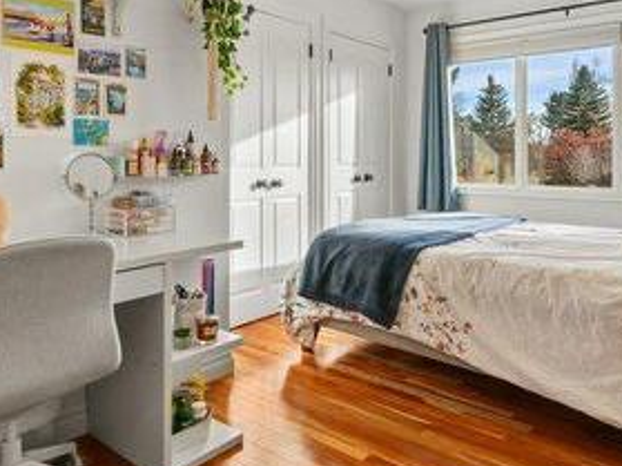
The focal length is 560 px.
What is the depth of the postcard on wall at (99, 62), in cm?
225.0
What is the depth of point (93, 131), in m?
2.227
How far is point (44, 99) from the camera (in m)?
2.070
